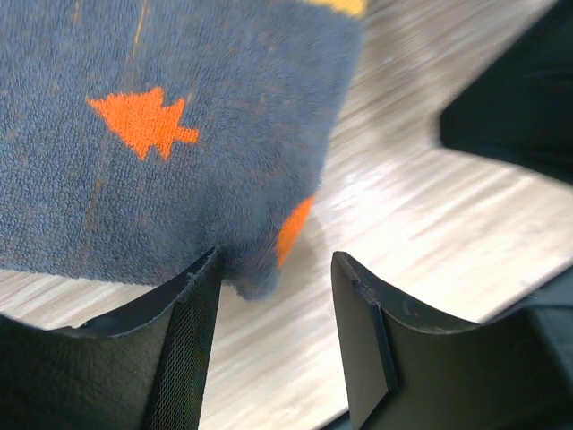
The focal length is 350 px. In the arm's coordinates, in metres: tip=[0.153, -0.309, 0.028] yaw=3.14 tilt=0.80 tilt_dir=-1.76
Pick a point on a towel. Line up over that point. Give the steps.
Towel: pixel (166, 124)
Where the gripper would land: (278, 258)
Gap right in the picture ≈ -0.044 m
Gap up in the picture ≈ 0.055 m
Picture right, in the arm's axes = (cos(yaw), sin(yaw)) = (cos(3.14), sin(3.14)) = (-1.000, 0.002)
Picture up, in the arm's axes = (-sin(yaw), cos(yaw)) = (-0.002, -1.000)
Move = gap right * picture right + gap up * picture up = -0.044 * (-1.000, 0.002) + 0.055 * (-0.002, -1.000) = (0.044, -0.055) m
Goal = tip + move = (0.153, -0.309) + (0.044, -0.055) = (0.197, -0.364) m
Length of the move = sqrt(0.044^2 + (-0.055)^2) = 0.070 m
Already lined up (within 0.02 m)? 0.070 >= 0.02, so no
